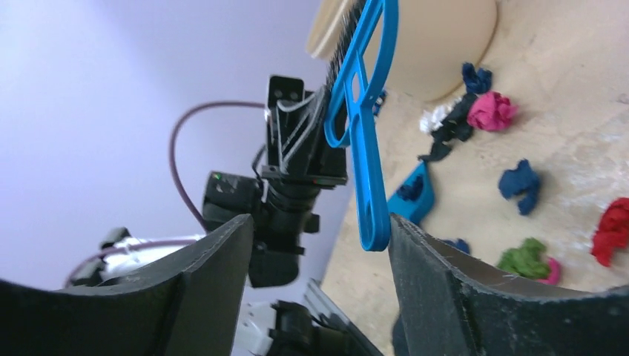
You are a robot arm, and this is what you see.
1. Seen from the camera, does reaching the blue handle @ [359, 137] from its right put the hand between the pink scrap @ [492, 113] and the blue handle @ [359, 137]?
Yes
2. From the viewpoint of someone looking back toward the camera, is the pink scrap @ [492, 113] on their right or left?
Left
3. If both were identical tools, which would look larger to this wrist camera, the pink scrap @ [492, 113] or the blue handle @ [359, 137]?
The blue handle
